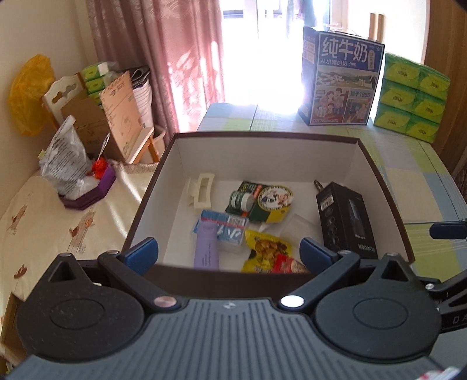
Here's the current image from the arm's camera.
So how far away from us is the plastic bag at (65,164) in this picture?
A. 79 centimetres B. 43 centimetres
A
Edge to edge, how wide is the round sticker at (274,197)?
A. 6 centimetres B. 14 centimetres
A
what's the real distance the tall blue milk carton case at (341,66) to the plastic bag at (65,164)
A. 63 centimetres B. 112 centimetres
B
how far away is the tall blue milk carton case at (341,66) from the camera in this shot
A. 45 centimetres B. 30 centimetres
A
